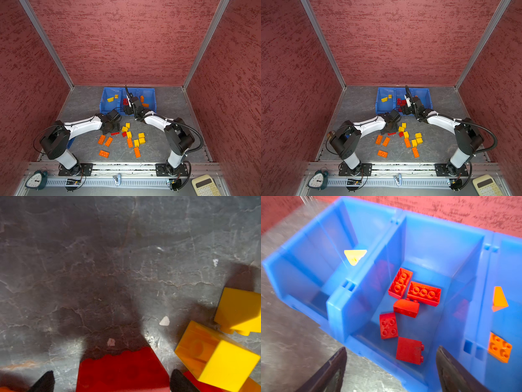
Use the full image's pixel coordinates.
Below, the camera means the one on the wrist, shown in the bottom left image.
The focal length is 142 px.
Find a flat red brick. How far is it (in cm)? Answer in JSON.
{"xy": [121, 382], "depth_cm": 9.5}
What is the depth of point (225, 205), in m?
0.103
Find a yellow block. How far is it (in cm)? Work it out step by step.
Pixel: (217, 360)
Endpoints: (202, 382), (225, 340)
Size in pixels = sqrt((225 - 202)^2 + (382 - 340)^2) = 48 px
Physical size: about 3.2 cm
Depth = focal length * physical size / size in pixels = 142 * 3.2 / 48 = 9.5 cm
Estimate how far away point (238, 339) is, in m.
0.136
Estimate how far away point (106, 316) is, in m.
0.113
